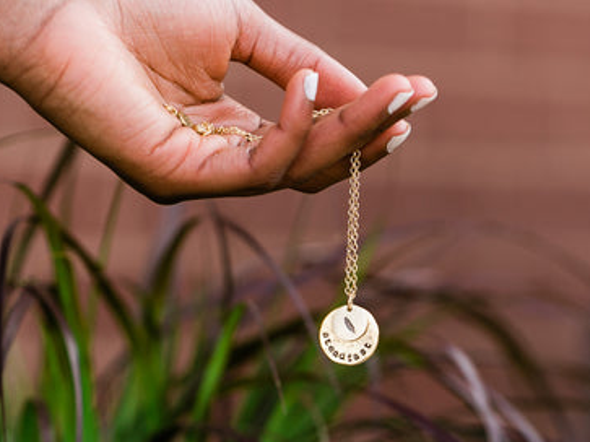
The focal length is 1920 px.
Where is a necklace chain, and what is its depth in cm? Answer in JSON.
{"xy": [351, 197], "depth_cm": 61.5}
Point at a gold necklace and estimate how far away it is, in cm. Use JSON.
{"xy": [345, 319], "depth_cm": 62.4}
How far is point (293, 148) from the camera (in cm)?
57.3
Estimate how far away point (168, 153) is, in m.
0.59
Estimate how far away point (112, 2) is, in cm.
60.1
